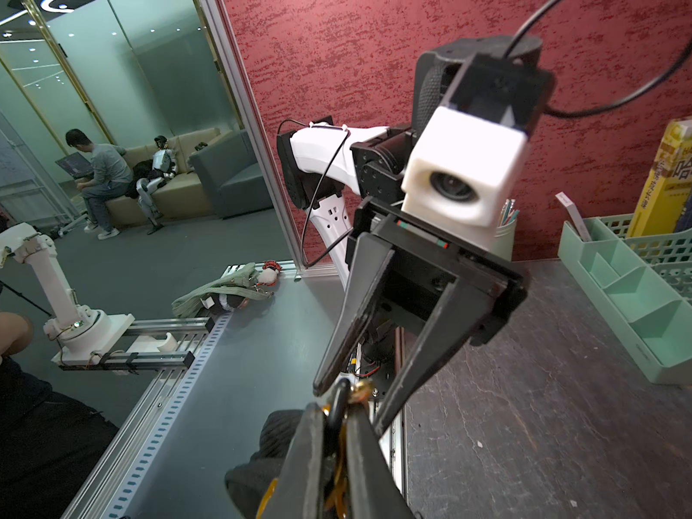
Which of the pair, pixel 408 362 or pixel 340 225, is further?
pixel 340 225

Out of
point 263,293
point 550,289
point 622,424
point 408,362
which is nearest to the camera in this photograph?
point 408,362

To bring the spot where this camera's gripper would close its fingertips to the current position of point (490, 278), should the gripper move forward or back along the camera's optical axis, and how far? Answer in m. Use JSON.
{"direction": "forward", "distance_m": 0.059}

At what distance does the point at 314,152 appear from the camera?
15.09 inches

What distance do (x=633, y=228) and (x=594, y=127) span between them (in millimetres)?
224

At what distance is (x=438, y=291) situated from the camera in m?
0.165

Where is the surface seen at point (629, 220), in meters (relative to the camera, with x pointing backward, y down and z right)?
(-0.673, -0.081, 0.622)

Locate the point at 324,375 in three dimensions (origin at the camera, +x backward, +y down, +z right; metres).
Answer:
(-0.137, 0.050, -0.011)

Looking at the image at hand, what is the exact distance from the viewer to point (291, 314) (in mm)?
772

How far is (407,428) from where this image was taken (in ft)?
1.655

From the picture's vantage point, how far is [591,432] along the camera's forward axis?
0.454m

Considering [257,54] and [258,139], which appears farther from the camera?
[258,139]

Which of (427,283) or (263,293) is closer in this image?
(427,283)

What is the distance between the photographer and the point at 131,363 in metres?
0.725

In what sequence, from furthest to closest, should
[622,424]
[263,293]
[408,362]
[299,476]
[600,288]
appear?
[263,293] > [600,288] > [622,424] > [408,362] > [299,476]

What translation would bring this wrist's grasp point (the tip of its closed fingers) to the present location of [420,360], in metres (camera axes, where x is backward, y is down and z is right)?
(-0.040, -0.006, 0.038)

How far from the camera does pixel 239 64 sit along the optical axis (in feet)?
2.026

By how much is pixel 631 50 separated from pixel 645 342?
48.4cm

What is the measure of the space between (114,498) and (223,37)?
2.776 ft

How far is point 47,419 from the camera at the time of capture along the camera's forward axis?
2.249 feet

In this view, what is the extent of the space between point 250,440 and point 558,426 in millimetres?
514

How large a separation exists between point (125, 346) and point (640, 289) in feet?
3.961

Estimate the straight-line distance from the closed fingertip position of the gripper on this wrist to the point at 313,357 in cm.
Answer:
58.1

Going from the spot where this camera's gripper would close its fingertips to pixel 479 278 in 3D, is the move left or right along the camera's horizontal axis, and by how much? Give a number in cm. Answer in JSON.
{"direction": "right", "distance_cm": 7.2}

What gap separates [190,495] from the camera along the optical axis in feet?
1.598

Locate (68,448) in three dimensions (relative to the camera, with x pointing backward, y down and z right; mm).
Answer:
(-664, 419, -660)

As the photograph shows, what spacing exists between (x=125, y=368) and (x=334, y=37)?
0.893 m
